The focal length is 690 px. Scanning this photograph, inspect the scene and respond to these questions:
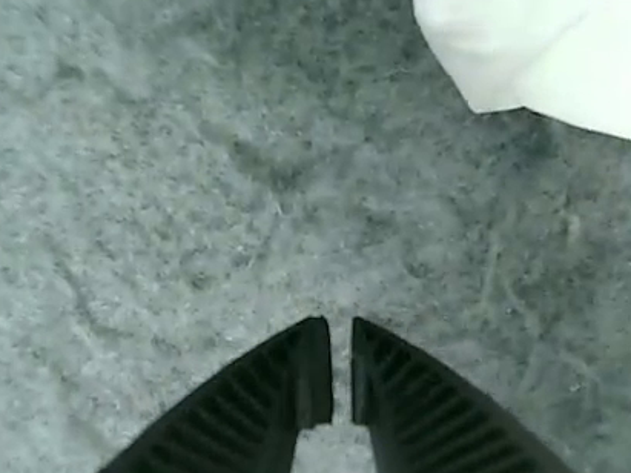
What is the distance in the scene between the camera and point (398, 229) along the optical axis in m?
0.171

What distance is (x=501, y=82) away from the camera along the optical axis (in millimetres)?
151

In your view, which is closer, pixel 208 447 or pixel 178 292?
pixel 208 447

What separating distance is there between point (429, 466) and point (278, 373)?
3.2 cm

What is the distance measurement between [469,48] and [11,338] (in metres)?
0.138

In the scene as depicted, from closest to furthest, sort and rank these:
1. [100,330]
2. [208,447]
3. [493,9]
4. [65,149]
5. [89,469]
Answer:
[208,447] → [493,9] → [65,149] → [100,330] → [89,469]

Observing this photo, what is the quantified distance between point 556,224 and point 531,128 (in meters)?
0.026

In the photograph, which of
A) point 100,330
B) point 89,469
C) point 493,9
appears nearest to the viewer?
point 493,9

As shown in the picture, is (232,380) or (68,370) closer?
(232,380)

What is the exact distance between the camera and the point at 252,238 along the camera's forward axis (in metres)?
0.174

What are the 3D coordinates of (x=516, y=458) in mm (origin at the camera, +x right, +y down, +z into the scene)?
(27, 30, 91)

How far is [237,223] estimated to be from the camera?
0.565 ft

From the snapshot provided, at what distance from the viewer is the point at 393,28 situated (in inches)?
5.91

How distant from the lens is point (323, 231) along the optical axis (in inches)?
6.77

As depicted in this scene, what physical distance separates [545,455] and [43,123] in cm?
13.0

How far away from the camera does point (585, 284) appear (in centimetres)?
17.5

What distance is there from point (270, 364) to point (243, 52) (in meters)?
0.072

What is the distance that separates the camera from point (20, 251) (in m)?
0.179

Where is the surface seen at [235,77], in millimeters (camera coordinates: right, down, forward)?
(-18, -36, 157)

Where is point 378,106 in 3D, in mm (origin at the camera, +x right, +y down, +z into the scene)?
(14, -30, 158)

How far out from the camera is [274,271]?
17.7 cm

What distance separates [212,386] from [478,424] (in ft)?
0.136

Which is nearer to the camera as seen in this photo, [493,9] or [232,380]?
[232,380]
